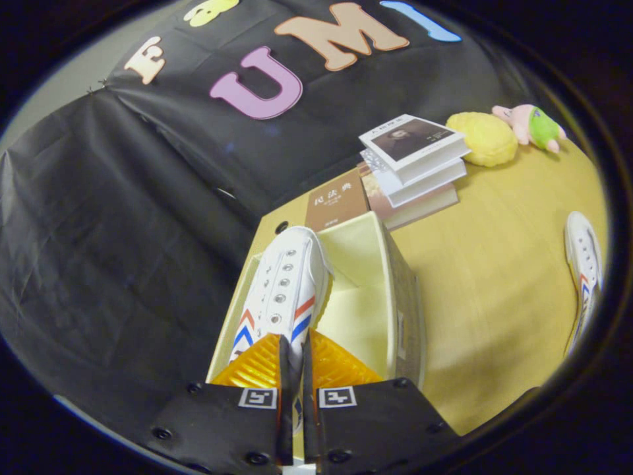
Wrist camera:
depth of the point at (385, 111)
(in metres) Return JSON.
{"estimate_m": 0.67}
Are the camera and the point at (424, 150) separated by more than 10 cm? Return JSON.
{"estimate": true}
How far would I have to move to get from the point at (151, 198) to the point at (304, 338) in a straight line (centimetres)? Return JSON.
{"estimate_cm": 86}
